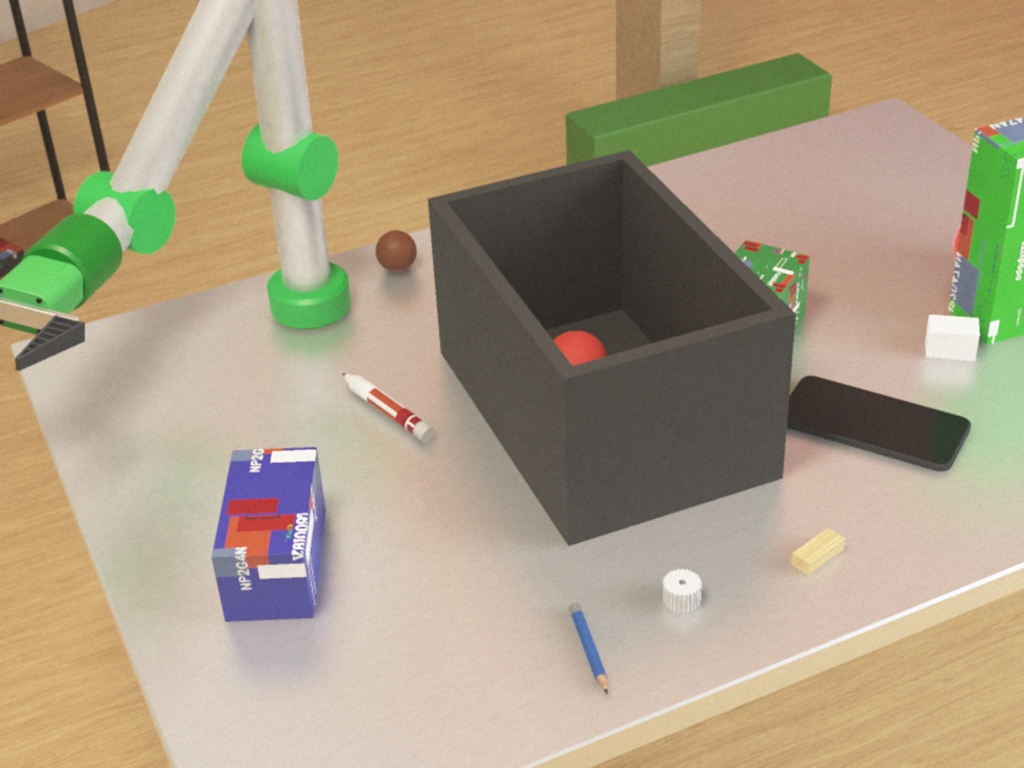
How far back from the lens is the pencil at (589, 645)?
1.19 m
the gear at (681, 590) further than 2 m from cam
no
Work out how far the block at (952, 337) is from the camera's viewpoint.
1.46 m
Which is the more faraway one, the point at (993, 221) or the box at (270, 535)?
the point at (993, 221)
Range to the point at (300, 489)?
1.25 m
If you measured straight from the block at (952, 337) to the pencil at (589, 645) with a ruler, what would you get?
0.50 m
